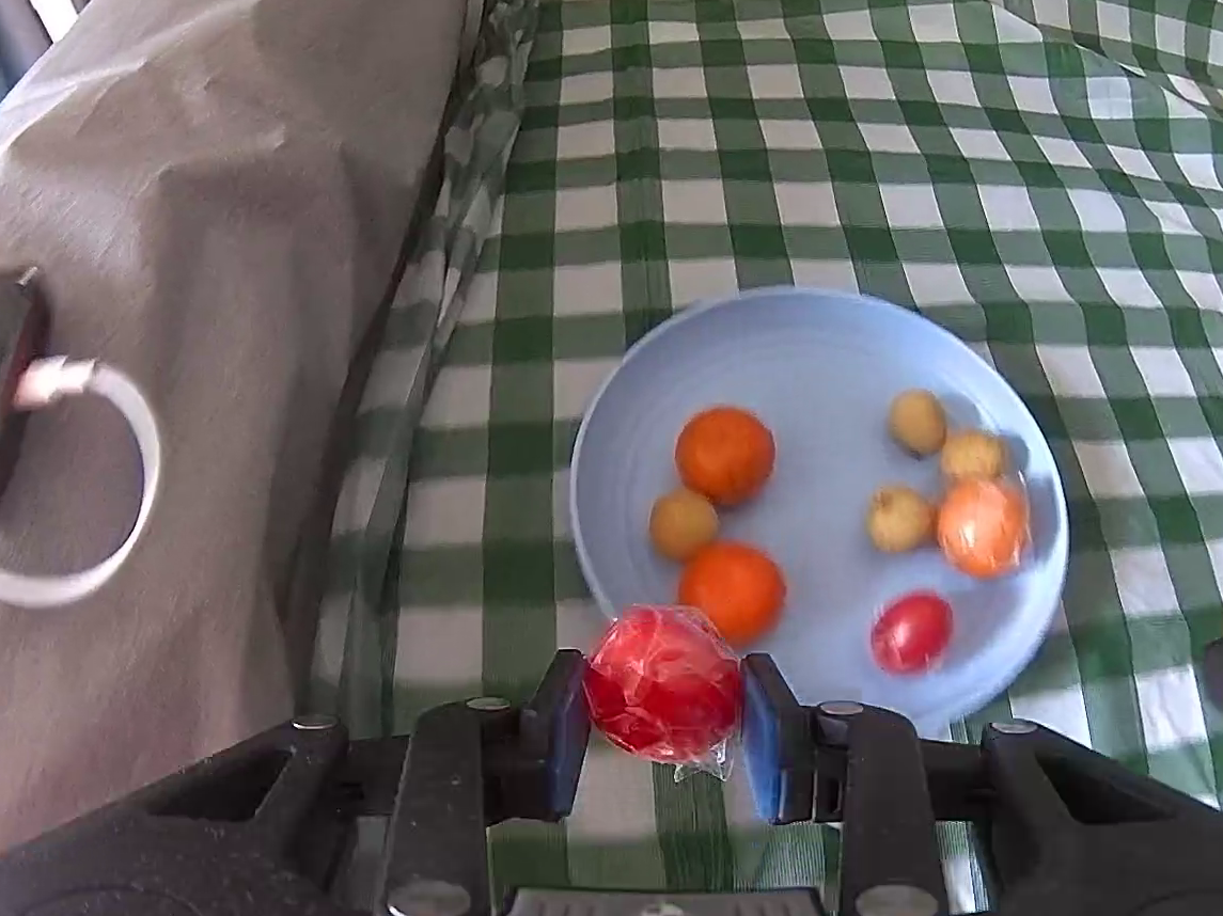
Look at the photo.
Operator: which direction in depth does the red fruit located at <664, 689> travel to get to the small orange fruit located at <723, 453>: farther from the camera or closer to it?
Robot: farther
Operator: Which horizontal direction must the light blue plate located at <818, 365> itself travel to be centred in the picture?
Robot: left
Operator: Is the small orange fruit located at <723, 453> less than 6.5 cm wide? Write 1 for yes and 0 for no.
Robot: 1
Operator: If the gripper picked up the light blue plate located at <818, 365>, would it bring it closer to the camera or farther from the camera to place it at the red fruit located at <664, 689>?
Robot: closer
